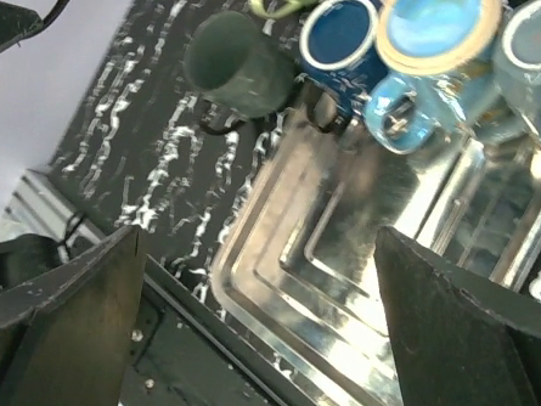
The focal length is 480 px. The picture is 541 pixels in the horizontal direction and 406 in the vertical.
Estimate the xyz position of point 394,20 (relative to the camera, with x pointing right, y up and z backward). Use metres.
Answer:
(0.088, 0.130, -0.330)

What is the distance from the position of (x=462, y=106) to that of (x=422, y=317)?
27.6 centimetres

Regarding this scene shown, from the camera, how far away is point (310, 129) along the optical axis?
1.598 feet

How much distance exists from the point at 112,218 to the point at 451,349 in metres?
0.589

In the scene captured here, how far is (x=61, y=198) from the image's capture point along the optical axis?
700mm

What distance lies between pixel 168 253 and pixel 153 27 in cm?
33.8

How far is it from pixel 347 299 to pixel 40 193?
530 millimetres

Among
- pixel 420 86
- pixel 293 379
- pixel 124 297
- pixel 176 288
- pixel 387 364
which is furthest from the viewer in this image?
pixel 176 288

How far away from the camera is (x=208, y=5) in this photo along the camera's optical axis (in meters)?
0.619

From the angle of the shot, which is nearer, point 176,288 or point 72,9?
point 176,288

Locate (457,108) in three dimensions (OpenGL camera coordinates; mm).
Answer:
(137, 69, -345)

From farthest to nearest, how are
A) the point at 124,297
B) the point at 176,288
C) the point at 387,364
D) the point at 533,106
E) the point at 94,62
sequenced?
the point at 94,62 > the point at 176,288 > the point at 387,364 > the point at 533,106 > the point at 124,297

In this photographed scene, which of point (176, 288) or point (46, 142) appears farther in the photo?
point (46, 142)

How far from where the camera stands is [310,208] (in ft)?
1.535

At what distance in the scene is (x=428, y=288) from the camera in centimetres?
10.2

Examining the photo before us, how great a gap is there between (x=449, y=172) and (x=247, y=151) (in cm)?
21.9

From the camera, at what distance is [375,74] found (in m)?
0.390

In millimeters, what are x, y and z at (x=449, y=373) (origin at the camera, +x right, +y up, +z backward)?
(34, -32, -92)

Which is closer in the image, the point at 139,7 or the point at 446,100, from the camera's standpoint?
the point at 446,100

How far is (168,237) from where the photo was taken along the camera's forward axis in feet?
1.848

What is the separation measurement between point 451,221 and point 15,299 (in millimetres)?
362

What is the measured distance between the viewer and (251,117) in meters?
0.527

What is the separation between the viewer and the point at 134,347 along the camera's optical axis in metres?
0.542
